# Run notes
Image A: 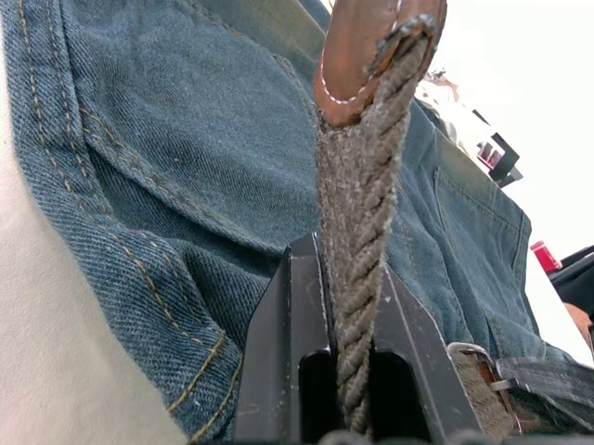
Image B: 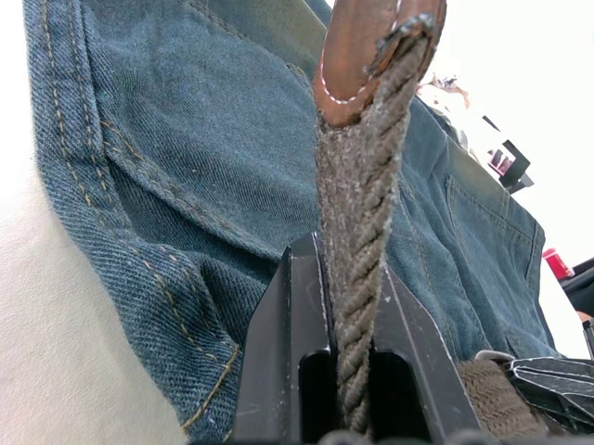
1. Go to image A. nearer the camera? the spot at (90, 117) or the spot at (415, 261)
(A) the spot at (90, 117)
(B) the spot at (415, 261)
A
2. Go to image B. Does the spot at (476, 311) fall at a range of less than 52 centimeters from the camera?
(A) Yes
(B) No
A
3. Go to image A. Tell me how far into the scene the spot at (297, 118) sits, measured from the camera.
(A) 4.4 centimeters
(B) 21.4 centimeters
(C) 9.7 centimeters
B
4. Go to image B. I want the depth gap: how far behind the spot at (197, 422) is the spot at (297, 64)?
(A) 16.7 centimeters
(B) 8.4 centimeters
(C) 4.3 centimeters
A
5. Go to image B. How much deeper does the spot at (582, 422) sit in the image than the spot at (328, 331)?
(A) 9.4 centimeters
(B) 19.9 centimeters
A
